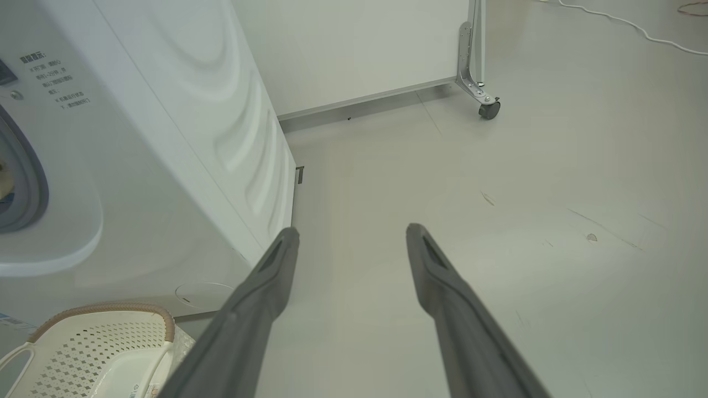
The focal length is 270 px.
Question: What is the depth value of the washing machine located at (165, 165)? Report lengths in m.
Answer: 0.277 meters.

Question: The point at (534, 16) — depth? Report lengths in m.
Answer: 1.397 meters.

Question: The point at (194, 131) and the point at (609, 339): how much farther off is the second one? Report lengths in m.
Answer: 0.053 meters.

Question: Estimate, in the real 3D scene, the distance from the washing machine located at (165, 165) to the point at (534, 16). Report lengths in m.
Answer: 1.853 meters.

